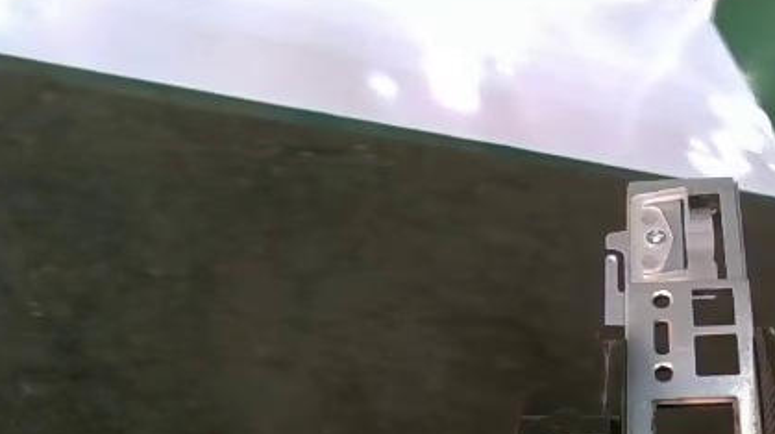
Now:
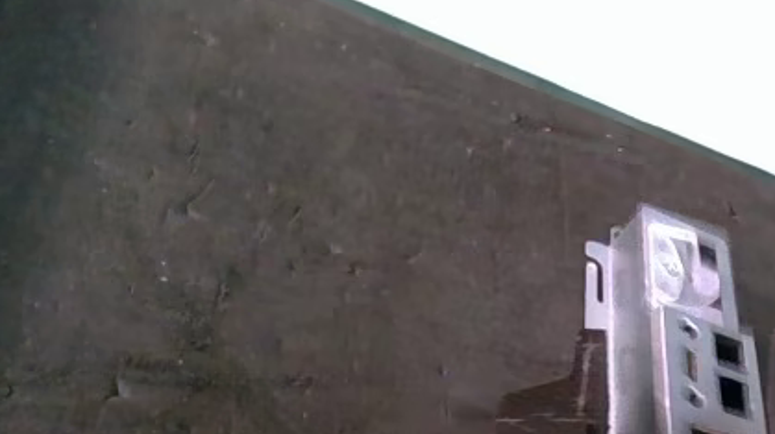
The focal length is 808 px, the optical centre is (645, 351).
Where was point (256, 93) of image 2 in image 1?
[72, 172]
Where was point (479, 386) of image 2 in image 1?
[277, 346]
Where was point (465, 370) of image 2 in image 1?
[264, 337]
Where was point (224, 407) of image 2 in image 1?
[97, 387]
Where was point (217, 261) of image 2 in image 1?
[70, 295]
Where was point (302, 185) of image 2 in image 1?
[121, 232]
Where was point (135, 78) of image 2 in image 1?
out of view
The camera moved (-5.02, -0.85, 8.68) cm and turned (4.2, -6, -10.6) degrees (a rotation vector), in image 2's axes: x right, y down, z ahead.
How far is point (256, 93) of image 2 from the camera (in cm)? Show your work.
Same point in image 1: (72, 172)
Lens distortion: small
Corrected for the turn = (72, 172) rotated by (-4.2, 6, 10.6) degrees = (232, 156)
Parallax in y = 156 - 93 = 63 px
Pixels from centre = 156 - 351 = -195 px
Depth = (focal length * move down - pixels from centre * move ahead) / parallax = (808 * (-0.85) - (-195) * 8.68) / 63 = (-686.8 - (-1692.6)) / 63 = 1005.8 / 63 = 16.0 cm
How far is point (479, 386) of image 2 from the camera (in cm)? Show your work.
Same point in image 1: (277, 346)
Lens distortion: small
Corrected for the turn = (277, 346) rotated by (-4.2, 6, 10.6) degrees = (376, 347)
Parallax in x = 376 - 479 = -103 px
Pixels from centre = 376 - 645 = -269 px
Depth = (focal length * move right - pixels from centre * move ahead) / parallax = (808 * (-5.02) - (-269) * 8.68) / (-103) = (-4056.16 - (-2334.92)) / (-103) = -1721.24 / (-103) = 16.7 cm
